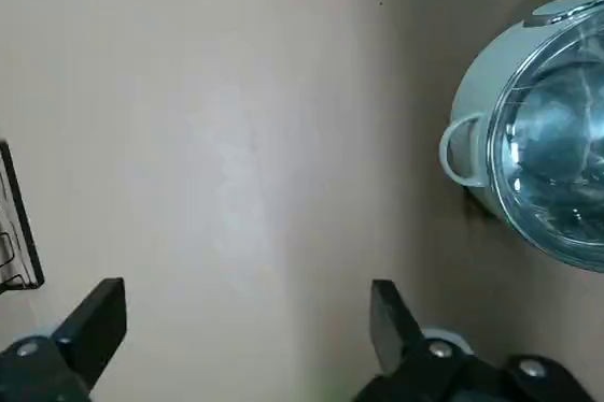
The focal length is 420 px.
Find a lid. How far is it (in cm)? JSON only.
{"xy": [552, 143], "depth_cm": 44.3}
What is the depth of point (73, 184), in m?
0.59
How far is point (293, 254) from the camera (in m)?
0.57
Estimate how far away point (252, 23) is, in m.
0.51
